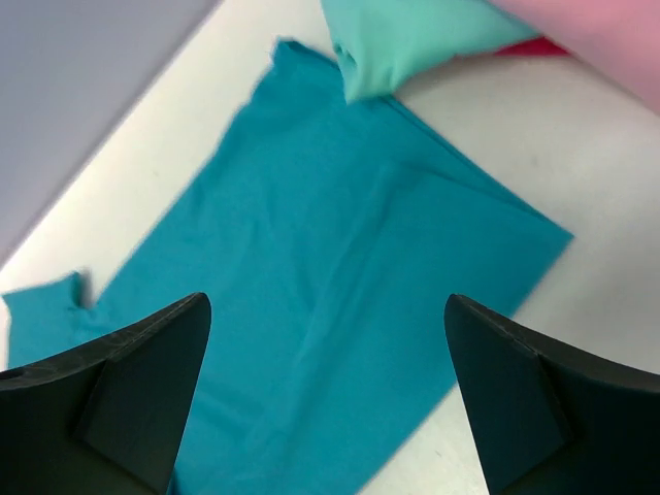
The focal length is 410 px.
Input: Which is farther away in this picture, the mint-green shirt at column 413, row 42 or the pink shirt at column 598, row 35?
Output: The mint-green shirt
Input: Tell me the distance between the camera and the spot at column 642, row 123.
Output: 26.1 cm
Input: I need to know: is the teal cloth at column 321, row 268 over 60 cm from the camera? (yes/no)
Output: No
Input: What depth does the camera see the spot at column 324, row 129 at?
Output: 35.3 cm
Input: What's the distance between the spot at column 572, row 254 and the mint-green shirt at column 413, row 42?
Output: 17.9 cm
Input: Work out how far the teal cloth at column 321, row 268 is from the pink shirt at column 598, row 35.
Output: 23.8 cm
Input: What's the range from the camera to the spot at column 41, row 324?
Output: 46.8 cm
